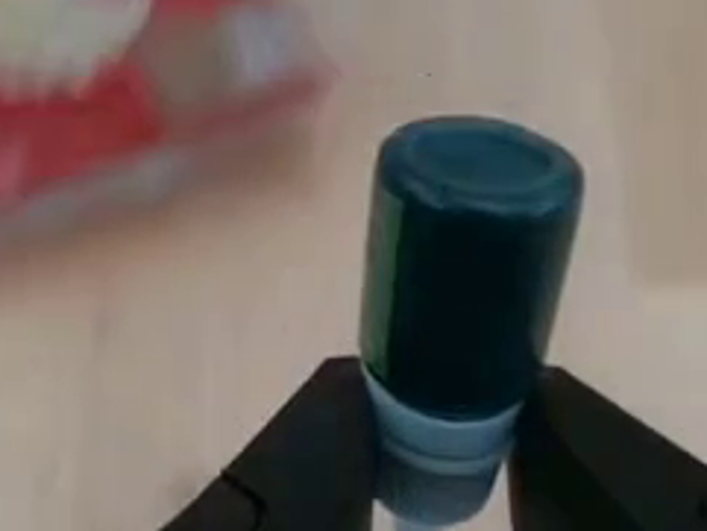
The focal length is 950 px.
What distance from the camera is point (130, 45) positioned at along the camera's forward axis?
234 millimetres

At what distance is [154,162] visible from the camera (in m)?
0.23

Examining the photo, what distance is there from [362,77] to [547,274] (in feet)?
0.64

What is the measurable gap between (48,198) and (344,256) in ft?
0.25

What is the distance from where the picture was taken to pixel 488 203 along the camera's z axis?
0.265ft

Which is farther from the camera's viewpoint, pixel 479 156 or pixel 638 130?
pixel 638 130

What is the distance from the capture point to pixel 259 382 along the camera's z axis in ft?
0.77

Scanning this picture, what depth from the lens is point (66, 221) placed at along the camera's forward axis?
9.69 inches

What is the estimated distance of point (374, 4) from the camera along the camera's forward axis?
284mm

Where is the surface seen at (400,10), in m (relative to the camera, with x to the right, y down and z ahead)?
(0.014, -0.077, 0.284)

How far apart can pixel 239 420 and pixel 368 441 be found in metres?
0.15

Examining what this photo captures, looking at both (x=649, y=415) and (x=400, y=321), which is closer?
(x=400, y=321)

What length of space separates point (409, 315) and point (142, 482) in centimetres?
15.2

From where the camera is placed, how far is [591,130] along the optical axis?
0.27 m

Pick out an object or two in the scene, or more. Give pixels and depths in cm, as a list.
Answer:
- small dark-capped bottle (467, 274): 8.4 cm

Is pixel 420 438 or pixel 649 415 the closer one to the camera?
pixel 420 438

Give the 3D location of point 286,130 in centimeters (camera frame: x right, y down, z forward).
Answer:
(-1.9, -3.8, 26.4)

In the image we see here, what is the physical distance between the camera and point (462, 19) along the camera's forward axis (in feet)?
0.94
